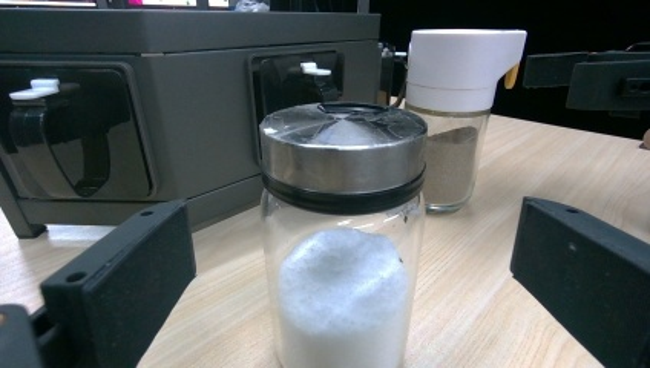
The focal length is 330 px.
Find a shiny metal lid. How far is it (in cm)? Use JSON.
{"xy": [344, 149], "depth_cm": 9.0}
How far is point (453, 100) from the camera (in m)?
0.21
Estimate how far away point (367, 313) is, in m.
0.11
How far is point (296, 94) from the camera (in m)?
0.23
